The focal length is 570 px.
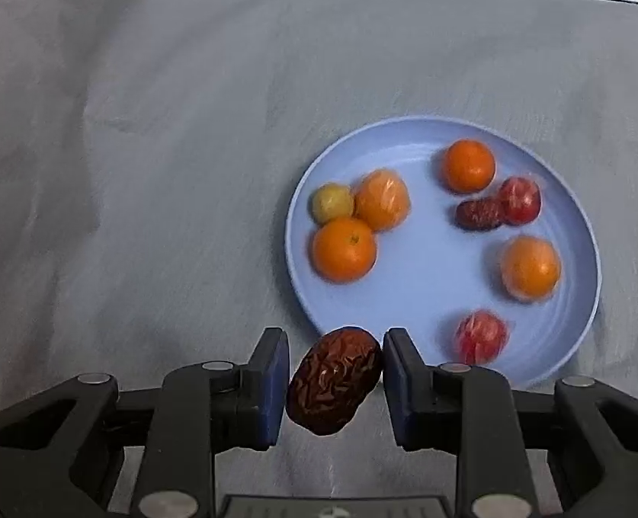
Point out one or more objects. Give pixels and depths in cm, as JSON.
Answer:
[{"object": "blue plate", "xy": [572, 305], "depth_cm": 32.9}, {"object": "wrinkled red date", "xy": [332, 378], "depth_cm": 13.3}, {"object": "red fruit", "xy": [481, 337], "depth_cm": 30.4}]

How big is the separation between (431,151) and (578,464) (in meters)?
0.329

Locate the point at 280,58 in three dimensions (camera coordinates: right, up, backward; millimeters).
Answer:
(-31, 160, -434)

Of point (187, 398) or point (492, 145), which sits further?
point (492, 145)

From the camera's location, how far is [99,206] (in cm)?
35.1

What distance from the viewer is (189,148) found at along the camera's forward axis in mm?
383

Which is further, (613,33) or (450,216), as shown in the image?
(613,33)

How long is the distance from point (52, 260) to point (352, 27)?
0.312 metres

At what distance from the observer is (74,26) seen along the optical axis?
12.55 inches

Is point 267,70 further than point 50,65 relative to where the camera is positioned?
Yes

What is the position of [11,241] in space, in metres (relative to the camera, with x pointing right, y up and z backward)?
(-0.158, 0.006, -0.262)

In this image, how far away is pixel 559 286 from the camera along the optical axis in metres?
0.339

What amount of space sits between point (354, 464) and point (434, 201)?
180 millimetres

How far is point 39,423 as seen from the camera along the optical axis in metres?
0.084

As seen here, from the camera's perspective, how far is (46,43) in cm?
28.8

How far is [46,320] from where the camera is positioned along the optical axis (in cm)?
29.4

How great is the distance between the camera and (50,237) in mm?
300

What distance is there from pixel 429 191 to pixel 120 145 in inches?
8.45
